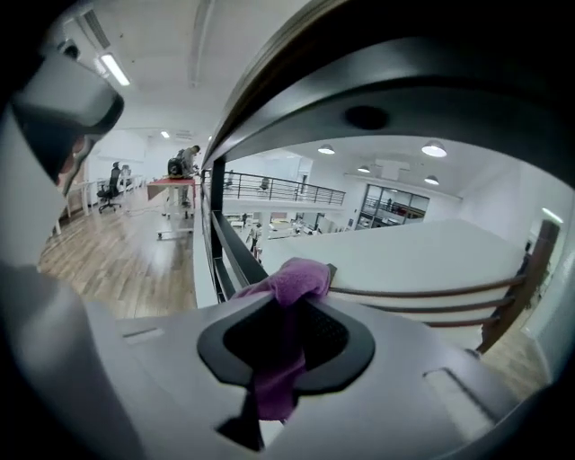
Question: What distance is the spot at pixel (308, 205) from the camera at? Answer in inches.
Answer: Estimated at 248.8 inches.

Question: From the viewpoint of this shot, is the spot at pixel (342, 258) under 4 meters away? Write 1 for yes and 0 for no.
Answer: 1

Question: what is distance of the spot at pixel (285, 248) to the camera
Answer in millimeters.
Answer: I'd say 2786 millimeters.

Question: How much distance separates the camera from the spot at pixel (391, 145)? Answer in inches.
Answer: About 159.0 inches from the camera.

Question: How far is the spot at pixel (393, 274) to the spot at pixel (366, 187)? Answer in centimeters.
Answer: 718.4 centimeters or so.

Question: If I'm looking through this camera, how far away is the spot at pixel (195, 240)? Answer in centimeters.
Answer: 147.0 centimeters.

